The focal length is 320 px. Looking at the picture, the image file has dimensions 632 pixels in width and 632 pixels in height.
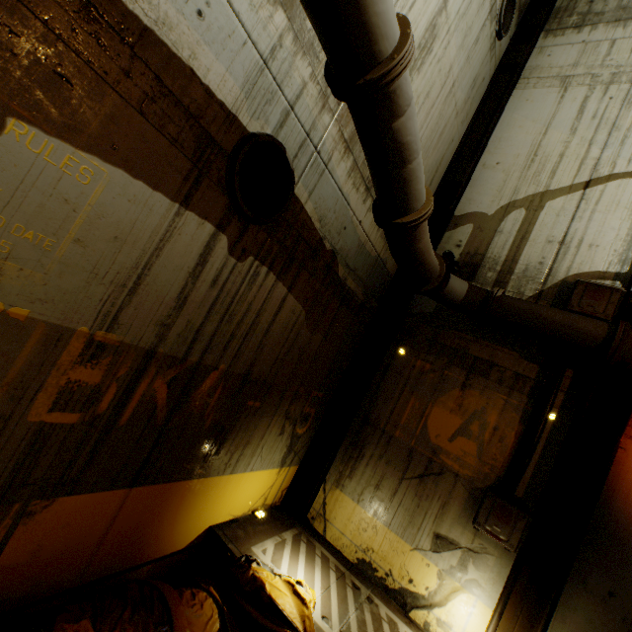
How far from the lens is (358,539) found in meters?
5.30

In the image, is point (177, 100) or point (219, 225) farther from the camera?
point (219, 225)

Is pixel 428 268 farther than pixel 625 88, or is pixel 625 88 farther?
pixel 625 88

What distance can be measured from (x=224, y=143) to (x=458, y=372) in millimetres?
4902

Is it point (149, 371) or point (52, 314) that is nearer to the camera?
point (52, 314)

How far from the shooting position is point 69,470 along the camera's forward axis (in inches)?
103

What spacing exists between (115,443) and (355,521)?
169 inches

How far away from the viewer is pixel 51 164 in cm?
191

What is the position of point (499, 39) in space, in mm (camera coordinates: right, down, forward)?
(3711, -5612, 6402)

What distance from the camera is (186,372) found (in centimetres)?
321

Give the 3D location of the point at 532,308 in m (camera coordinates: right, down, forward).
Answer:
(3.13, -0.11, 4.57)

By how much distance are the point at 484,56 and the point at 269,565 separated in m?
9.47

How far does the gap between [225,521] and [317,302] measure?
11.4 ft

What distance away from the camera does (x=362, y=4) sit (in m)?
1.83

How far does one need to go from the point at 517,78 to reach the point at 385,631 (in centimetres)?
1010

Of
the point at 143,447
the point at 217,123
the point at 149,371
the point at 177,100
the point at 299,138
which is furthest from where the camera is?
the point at 299,138

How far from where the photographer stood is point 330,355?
215 inches

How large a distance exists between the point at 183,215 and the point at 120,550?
138 inches

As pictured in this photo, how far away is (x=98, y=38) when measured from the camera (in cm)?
188

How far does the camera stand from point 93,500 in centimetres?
288

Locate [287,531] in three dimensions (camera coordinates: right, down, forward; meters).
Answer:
(-0.46, 3.52, 5.16)

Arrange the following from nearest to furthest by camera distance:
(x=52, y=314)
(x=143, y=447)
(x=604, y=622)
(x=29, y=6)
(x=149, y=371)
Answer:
(x=29, y=6) → (x=52, y=314) → (x=149, y=371) → (x=143, y=447) → (x=604, y=622)

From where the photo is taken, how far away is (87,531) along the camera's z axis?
2945 millimetres
